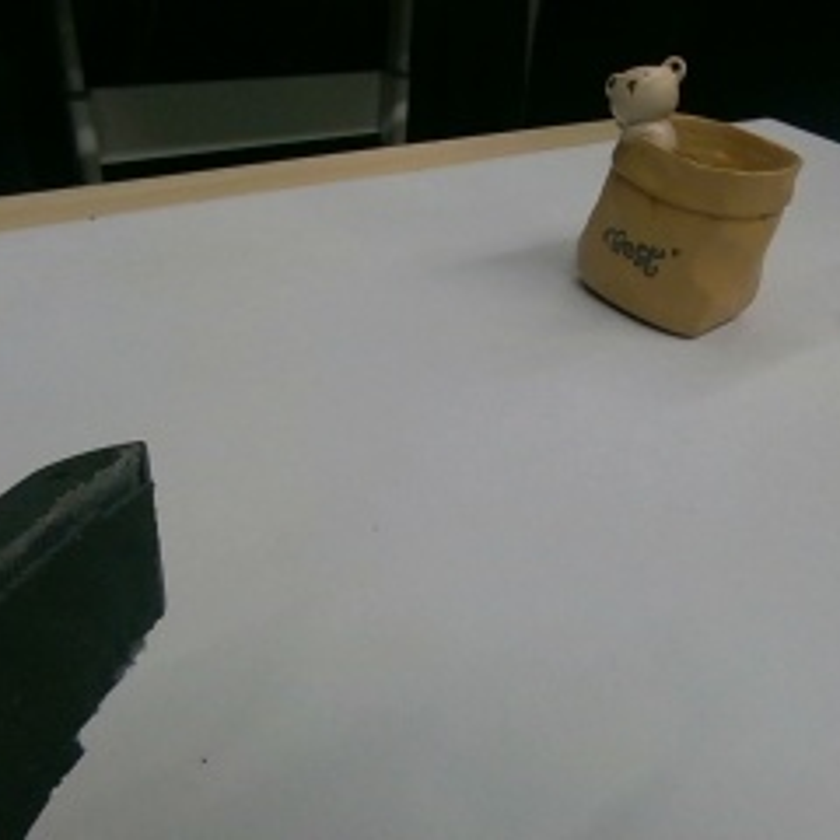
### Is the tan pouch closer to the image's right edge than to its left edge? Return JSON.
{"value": "yes"}

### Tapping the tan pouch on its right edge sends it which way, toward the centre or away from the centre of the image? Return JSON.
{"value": "toward the centre"}

